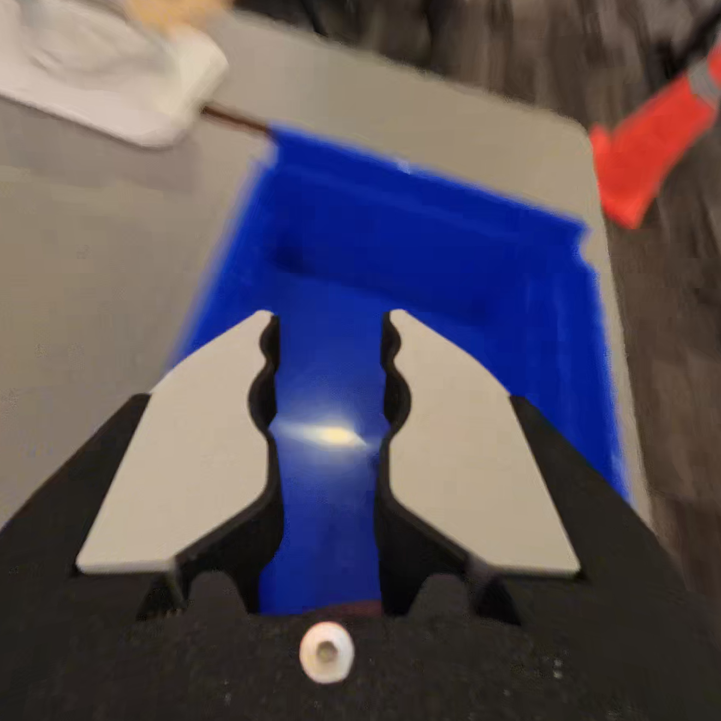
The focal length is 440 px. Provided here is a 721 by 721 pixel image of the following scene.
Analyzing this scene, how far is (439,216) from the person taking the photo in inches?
11.89

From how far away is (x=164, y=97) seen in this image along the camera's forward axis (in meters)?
0.386

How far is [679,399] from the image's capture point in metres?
1.378

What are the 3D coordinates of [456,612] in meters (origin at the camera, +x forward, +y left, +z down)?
(0.058, -0.012, 0.032)

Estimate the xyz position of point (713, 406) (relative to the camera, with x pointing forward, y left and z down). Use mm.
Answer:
(1397, -1043, 134)

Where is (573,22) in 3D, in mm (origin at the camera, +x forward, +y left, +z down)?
(2291, -1076, -1739)

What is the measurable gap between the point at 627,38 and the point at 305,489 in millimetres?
3064

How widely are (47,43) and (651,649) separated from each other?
54.8cm

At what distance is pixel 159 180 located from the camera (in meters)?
0.351

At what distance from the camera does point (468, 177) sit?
44.9cm

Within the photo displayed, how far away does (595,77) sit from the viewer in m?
2.099

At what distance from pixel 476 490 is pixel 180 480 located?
5.0 cm

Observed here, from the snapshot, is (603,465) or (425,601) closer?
(425,601)

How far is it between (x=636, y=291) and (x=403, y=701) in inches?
69.34

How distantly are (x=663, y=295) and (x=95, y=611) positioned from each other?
1847 mm

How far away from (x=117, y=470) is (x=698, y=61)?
3287 mm

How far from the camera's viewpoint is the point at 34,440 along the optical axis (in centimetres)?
25.0

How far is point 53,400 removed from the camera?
10.30 inches

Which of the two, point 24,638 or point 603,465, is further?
point 603,465

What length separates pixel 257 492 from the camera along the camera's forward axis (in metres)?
0.072
